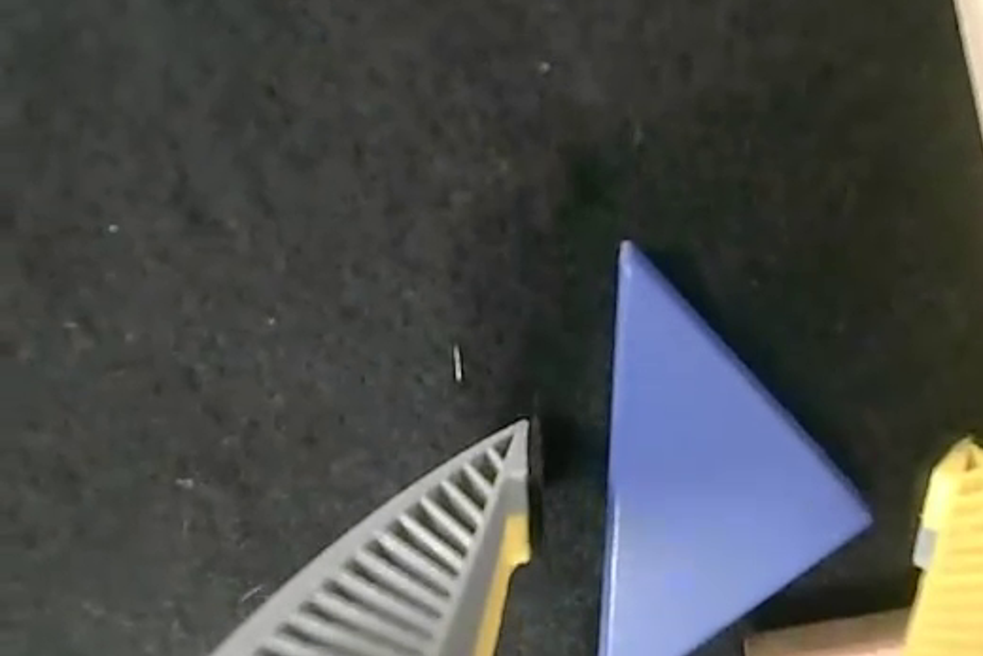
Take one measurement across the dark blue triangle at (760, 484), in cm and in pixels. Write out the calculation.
Actual span ~ 3.5 cm
Edge pixels: (608, 476), (855, 489)
Apparent span = sqrt((855 - 608)**2 + (489 - 476)**2) = 247 px
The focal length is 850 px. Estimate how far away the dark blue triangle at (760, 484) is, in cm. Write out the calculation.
Distance from the camera = focal length * actual span / apparent span = 850 * 3.5 / 247 = 12.0 cm
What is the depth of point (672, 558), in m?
0.126
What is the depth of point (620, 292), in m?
0.119
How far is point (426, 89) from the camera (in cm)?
11.7
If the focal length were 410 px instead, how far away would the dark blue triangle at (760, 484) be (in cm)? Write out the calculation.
Distance from the camera = focal length * actual span / apparent span = 410 * 3.5 / 247 = 5.8 cm
